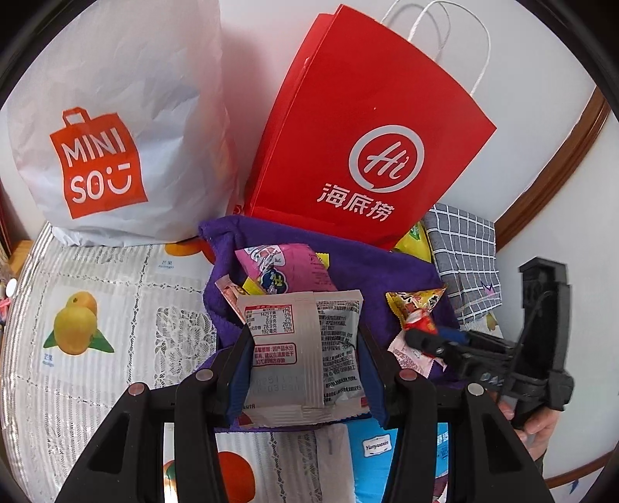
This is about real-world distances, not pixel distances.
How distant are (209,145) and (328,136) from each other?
4.06 inches

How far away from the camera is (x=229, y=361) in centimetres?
8.3

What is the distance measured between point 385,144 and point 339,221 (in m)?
0.112

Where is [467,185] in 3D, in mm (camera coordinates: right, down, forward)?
(351, -178, 403)

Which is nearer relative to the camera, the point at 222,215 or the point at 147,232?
the point at 147,232

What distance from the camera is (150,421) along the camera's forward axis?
52mm

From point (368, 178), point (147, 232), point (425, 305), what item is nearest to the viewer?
point (147, 232)

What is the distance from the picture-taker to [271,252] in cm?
21.0

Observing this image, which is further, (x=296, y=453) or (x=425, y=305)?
(x=425, y=305)

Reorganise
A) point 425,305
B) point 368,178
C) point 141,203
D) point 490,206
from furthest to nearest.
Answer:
point 490,206, point 425,305, point 368,178, point 141,203

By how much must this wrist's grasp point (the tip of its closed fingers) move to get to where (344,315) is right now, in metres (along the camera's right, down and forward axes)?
(0.020, -0.011, -0.011)

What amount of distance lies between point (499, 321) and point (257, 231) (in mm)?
731

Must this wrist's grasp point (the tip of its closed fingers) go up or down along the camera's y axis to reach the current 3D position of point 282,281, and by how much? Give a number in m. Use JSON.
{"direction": "up", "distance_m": 0.024}

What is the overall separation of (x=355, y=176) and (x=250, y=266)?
0.139 metres

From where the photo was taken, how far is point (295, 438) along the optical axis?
0.566 feet

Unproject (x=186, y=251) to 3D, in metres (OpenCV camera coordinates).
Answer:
(-0.129, -0.019, 0.236)

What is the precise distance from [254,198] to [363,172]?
11.7 centimetres

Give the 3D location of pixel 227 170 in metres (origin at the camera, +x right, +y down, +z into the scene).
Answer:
(-0.078, -0.099, 0.217)

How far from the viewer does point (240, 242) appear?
0.239 m

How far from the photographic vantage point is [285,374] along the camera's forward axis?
10.5cm

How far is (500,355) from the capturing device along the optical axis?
0.135 metres

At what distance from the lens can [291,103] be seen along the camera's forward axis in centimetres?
15.8

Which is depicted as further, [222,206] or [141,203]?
[222,206]

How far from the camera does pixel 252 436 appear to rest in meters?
0.161

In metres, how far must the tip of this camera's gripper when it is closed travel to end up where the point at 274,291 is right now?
0.073

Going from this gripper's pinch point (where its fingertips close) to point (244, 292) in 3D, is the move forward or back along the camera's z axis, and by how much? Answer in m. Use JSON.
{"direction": "forward", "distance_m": 0.068}

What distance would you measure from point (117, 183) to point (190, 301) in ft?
0.420
